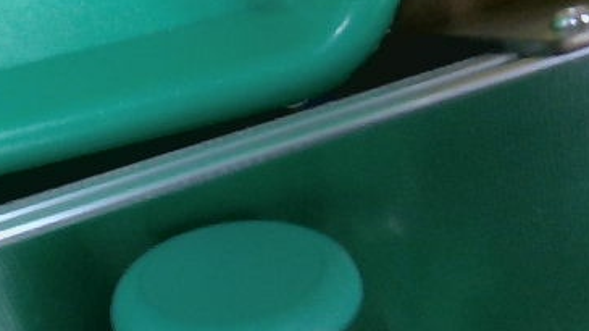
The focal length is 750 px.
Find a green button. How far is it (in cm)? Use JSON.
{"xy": [233, 299], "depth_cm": 12.1}
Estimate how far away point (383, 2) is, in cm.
16.4
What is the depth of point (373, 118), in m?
0.132
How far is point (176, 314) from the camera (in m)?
0.121
